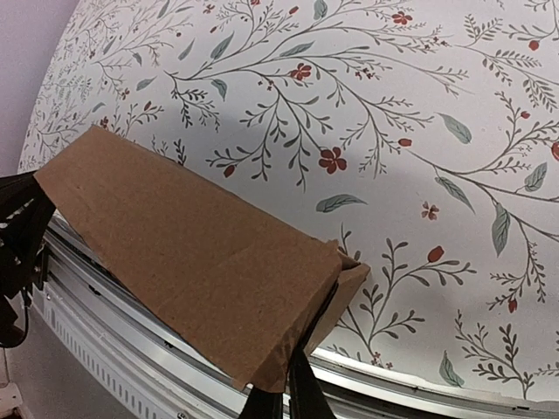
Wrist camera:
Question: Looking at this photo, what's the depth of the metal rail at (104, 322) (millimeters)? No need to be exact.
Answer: 273

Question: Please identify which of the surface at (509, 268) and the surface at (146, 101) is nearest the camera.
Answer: surface at (509, 268)

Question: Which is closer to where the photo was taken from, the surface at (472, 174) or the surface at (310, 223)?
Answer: surface at (472, 174)

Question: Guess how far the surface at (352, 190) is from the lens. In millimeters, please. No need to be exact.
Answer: 182

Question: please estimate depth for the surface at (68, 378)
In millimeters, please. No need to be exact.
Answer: 304

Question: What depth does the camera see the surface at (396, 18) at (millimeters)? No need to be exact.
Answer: 178

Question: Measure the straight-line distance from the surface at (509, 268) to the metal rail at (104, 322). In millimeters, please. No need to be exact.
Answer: 369

